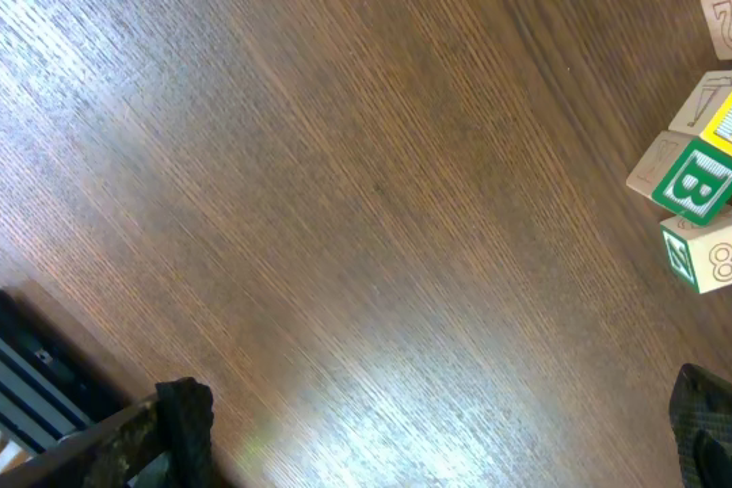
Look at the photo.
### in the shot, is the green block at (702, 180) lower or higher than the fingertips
Higher.

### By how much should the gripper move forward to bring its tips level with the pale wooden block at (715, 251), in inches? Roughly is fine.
About 4 in.

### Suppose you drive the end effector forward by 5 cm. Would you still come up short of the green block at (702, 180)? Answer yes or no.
Yes.

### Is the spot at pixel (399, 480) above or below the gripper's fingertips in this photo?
Below.

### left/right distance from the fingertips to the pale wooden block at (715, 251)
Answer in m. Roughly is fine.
0.13 m right.

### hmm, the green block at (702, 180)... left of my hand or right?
Right.

